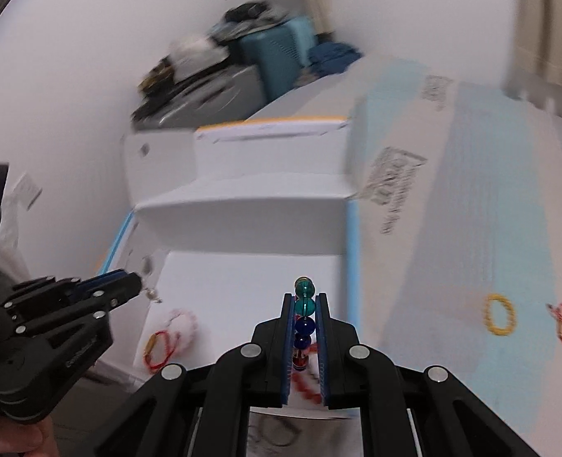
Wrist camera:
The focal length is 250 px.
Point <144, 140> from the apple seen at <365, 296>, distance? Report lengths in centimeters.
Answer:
Not in this picture.
Compute the depth of point <144, 212> in camera coordinates. Report lengths in centimeters.
Answer:
36.3 cm.
